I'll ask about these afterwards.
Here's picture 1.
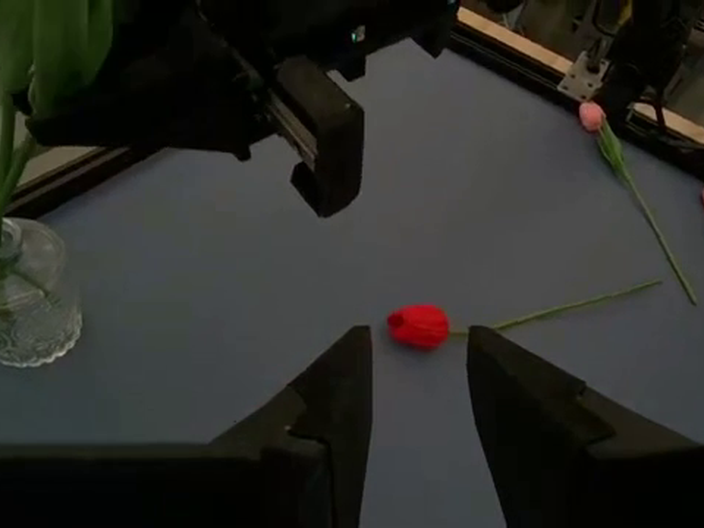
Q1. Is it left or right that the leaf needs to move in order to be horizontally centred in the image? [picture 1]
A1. right

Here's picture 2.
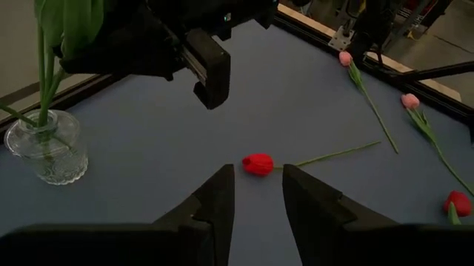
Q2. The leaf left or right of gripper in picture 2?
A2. left

